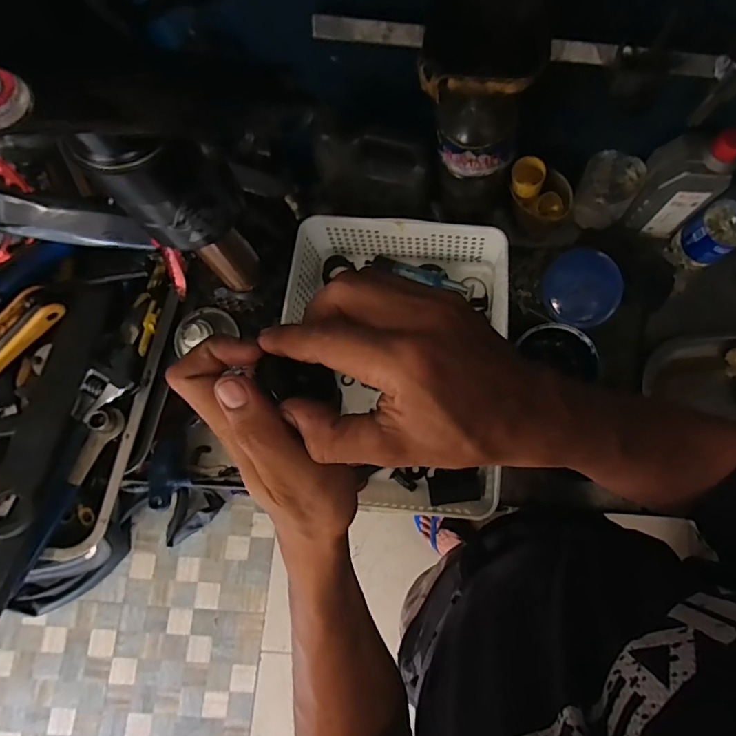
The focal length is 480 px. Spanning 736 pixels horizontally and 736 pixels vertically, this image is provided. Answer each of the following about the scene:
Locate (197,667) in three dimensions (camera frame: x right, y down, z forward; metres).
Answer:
(-0.447, 0.814, 1.365)

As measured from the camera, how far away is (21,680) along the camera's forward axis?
56.69 inches

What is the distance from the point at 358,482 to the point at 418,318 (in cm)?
10.5

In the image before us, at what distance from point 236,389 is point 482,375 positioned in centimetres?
11.8

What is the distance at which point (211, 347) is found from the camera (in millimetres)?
260

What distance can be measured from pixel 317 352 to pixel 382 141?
0.348 m

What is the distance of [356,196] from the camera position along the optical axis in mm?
573

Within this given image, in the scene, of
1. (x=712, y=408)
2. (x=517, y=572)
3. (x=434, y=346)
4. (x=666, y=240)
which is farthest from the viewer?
(x=666, y=240)

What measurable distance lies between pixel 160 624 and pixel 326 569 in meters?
1.390

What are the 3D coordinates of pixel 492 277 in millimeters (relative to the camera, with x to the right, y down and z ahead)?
(166, -117, 602)

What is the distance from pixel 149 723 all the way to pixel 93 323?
1.297m

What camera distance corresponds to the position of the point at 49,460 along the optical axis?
51.8 cm

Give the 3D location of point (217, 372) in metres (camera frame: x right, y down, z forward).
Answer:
(-0.076, 0.003, 0.263)

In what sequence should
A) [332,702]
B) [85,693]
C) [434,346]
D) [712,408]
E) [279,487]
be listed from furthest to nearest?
[85,693]
[712,408]
[332,702]
[279,487]
[434,346]

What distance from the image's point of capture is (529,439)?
0.237 meters

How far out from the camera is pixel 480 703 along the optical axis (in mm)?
281

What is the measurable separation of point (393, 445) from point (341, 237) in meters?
0.425

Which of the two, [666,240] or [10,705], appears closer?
[666,240]

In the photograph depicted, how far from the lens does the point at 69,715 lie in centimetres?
140.5

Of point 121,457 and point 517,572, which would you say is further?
point 121,457

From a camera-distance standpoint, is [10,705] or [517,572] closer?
[517,572]

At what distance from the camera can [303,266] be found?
1.918 feet

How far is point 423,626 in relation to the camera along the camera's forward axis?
54.1 cm
